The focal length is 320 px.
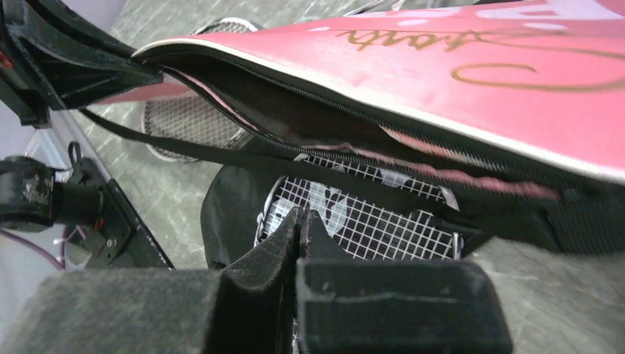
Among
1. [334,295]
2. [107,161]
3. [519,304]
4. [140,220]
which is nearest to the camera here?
[334,295]

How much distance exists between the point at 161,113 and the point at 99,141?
0.505 feet

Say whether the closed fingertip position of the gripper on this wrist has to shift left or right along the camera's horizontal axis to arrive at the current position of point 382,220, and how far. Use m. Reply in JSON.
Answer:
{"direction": "right", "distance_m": 0.067}

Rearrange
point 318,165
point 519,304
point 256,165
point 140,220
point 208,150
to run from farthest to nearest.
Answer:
point 140,220, point 208,150, point 256,165, point 318,165, point 519,304

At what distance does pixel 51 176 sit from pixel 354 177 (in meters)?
0.414

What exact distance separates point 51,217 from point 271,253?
1.543 feet

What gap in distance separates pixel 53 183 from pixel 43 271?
19.9cm

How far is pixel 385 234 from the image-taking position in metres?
0.302

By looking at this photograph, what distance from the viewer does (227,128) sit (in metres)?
0.423

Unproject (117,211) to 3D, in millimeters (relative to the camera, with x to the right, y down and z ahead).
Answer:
(-301, 53, 476)

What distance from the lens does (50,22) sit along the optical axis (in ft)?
0.672

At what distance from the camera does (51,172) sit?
0.427m

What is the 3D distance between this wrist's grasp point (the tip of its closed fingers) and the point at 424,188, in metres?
0.177

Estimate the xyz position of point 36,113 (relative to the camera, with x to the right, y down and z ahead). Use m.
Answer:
(-0.204, -0.045, 0.229)

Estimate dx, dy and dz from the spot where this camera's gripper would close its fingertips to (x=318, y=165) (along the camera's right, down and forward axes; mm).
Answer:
(5, -29, 193)

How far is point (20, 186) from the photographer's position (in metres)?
0.383

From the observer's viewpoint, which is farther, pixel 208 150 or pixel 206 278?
pixel 208 150

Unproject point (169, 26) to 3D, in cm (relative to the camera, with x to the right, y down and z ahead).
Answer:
(-24.7, -24.6, 52.5)

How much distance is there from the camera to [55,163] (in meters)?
0.585

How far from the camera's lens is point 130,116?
0.523m

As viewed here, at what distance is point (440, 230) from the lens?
0.902ft

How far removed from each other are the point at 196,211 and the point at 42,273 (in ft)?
1.106

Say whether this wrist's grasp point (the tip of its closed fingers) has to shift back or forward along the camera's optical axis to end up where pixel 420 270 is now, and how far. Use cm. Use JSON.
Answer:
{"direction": "back", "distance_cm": 11.6}

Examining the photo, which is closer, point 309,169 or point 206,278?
point 206,278

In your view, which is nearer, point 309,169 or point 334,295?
point 334,295

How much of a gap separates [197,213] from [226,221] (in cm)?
7.1

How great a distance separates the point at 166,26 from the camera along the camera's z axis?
528 millimetres
